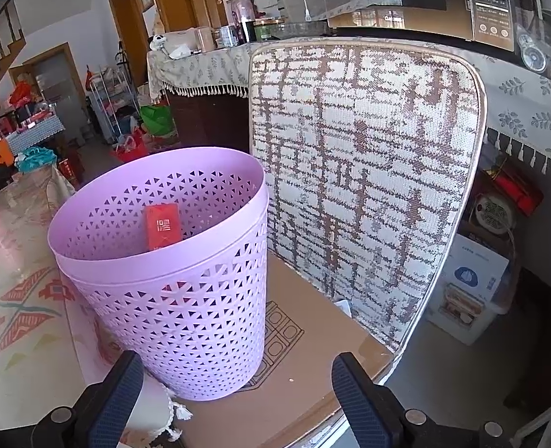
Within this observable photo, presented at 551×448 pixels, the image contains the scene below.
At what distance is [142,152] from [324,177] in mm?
2440

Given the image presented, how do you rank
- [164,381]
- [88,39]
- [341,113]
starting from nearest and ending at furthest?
[164,381], [341,113], [88,39]

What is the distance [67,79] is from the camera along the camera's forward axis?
11.662 ft

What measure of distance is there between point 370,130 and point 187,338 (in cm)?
33.4

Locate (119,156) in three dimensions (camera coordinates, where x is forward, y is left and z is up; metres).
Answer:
(2.392, 1.377, 0.665)

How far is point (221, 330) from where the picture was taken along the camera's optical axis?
245 millimetres

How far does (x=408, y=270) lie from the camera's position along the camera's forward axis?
0.392 metres

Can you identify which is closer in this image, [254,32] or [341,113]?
[341,113]

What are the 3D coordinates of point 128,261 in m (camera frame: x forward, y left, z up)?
(0.167, 0.091, -0.021)

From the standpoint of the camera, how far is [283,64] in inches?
18.20

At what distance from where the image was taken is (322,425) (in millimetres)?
304

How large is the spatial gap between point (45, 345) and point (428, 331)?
3.505 feet

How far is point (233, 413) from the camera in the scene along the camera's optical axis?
1.019 ft

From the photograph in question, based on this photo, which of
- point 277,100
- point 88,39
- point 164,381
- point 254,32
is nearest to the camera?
point 164,381

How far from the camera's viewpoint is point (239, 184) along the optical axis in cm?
32.6

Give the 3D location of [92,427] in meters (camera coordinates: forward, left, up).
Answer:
(0.054, 0.048, -0.053)

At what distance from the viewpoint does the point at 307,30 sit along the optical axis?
2.526 feet

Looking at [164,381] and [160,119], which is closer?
[164,381]

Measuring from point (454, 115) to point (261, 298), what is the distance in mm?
305

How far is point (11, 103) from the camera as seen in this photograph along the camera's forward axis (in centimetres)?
202.3

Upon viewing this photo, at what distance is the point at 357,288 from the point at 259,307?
0.247 meters

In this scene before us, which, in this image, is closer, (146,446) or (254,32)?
(146,446)

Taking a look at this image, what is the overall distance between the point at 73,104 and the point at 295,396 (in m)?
5.246
